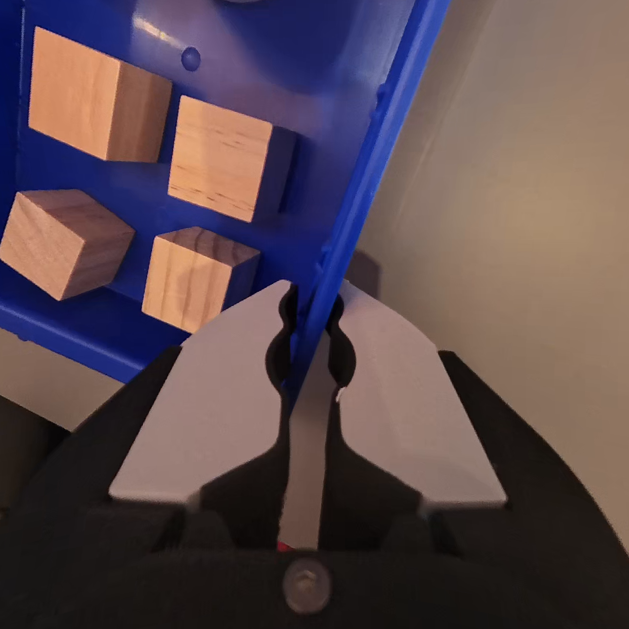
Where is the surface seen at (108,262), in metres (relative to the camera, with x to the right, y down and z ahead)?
(-0.109, -0.027, 0.207)

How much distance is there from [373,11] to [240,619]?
196 mm

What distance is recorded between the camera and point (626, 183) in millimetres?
165

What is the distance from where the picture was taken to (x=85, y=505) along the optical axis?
61 mm

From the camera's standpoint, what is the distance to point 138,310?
220 millimetres

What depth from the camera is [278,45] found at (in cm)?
16.9

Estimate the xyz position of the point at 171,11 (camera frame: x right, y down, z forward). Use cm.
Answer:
(-6.4, -13.4, 17.4)

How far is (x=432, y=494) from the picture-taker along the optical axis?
2.53 inches

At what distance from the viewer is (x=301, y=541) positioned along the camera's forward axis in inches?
10.60

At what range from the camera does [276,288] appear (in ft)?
0.390

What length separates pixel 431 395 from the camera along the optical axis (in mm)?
83

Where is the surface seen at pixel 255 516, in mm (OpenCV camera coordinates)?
(-11, 39, 75)

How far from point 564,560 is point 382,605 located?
0.029m

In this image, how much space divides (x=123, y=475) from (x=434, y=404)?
5.9cm

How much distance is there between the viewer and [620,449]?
20.2cm
